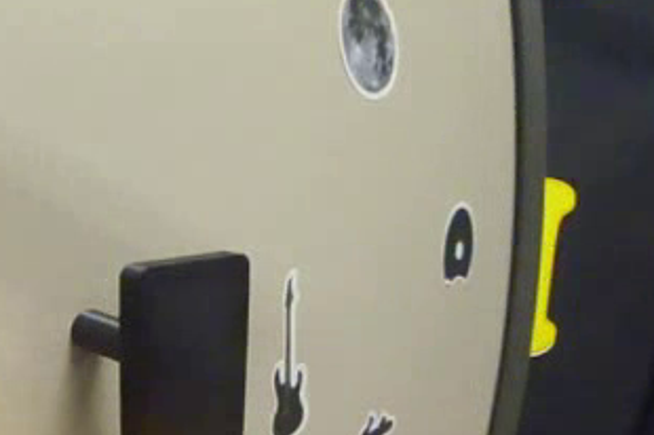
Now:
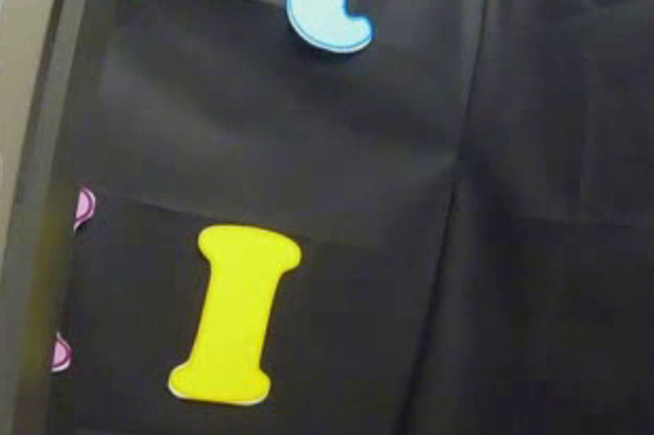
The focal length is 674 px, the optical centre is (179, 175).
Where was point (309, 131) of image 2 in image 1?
[569, 71]
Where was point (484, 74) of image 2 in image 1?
out of view
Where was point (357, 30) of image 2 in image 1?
out of view
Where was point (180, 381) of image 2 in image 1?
hidden
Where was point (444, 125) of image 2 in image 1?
out of view
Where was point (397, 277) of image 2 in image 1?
out of view
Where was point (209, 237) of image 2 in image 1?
hidden
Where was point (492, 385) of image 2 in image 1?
out of view
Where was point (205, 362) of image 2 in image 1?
hidden
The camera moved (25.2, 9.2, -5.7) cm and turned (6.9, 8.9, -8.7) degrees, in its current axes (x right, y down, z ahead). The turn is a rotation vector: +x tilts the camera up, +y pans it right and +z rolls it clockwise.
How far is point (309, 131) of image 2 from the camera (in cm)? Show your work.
Same point in image 1: (569, 71)
Lens distortion: too large to triangulate
Estimated depth ≈ 103.7 cm
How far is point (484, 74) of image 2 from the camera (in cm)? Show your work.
Same point in image 1: out of view, so can't triangulate
Estimated depth ≈ 108.9 cm
